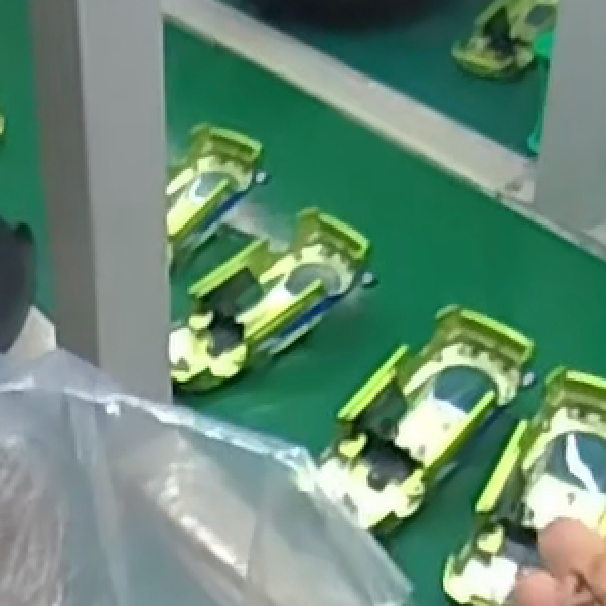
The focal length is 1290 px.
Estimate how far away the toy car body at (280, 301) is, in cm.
69.3
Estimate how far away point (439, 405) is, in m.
0.596
